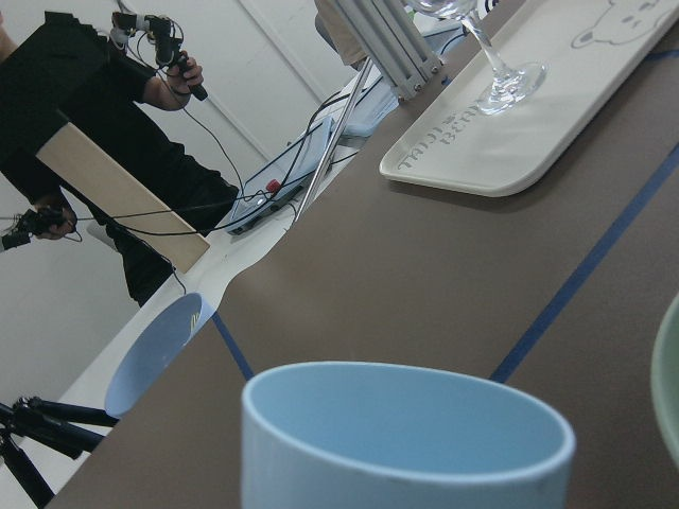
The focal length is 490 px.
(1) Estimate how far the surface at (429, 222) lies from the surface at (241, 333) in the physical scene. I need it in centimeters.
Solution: 23.6 cm
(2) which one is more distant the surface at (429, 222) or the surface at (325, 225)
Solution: The surface at (325, 225)
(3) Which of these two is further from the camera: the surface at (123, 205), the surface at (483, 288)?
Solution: The surface at (123, 205)
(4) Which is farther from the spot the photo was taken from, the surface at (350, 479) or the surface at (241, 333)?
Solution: The surface at (241, 333)
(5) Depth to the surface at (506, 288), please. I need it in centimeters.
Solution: 31.5 cm
